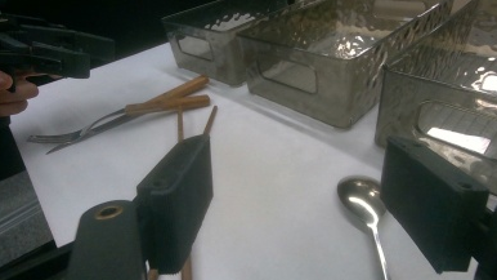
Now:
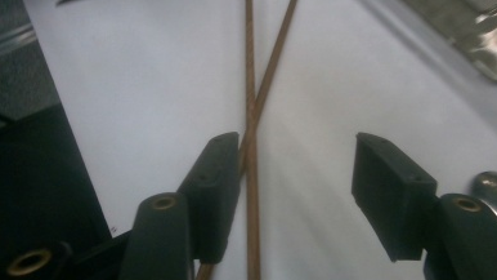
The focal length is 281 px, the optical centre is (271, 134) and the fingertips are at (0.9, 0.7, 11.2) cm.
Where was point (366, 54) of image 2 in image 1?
[261, 134]
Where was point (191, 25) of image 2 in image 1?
[143, 144]
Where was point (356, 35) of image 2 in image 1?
[253, 126]
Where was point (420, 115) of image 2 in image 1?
[300, 157]
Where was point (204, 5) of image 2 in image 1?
[152, 132]
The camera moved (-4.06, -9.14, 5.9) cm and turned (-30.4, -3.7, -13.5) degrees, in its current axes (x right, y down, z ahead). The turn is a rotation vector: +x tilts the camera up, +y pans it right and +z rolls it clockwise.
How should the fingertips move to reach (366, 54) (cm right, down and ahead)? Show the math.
Same point in image 1: (261, 134)
Lens distortion: small
Without the rotation = (261, 134) rotated by (30.4, 3.7, 13.5) degrees = (299, -30)
Shift in y = -30 - 54 = -84 px
Pixels from centre = -30 - 134 = -164 px
Depth = (focal length * move down - pixels from centre * move ahead) / shift = (281 * (-9.14) - (-164) * 5.9) / (-84) = (-2568.34 - (-967.6)) / (-84) = -1600.74 / (-84) = 19.1 cm
Right of the camera = (x - centre x) * depth / focal length = (366 - 271) * 19.1 / 281 = 6.5 cm
Down from the camera = (y - centre y) * depth / focal length = (54 - 134) * 19.1 / 281 = -5.4 cm
Offset = (right, down, depth) - fingertips = (6.5, -5.4, 19.1) - (0.9, 0.7, 11.2) = (5.6, -6.1, 7.9) cm
Would closing now pinch that exact spot? no
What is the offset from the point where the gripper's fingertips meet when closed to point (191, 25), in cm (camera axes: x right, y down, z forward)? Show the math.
Same point in image 1: (143, 144)
Lens distortion: small
Without the rotation = (143, 144) rotated by (30.4, 3.7, 13.5) degrees = (166, -49)
Shift in y = -49 - 25 = -74 px
Pixels from centre = -49 - 134 = -183 px
Depth = (focal length * move down - pixels from centre * move ahead) / shift = (281 * (-9.14) - (-183) * 5.9) / (-74) = (-2568.34 - (-1079.7)) / (-74) = -1488.64 / (-74) = 20.1 cm
Right of the camera = (x - centre x) * depth / focal length = (191 - 271) * 20.1 / 281 = -5.7 cm
Down from the camera = (y - centre y) * depth / focal length = (25 - 134) * 20.1 / 281 = -7.8 cm
Offset = (right, down, depth) - fingertips = (-5.7, -7.8, 20.1) - (0.9, 0.7, 11.2) = (-6.6, -8.5, 8.9) cm
Would closing now pinch that exact spot? no
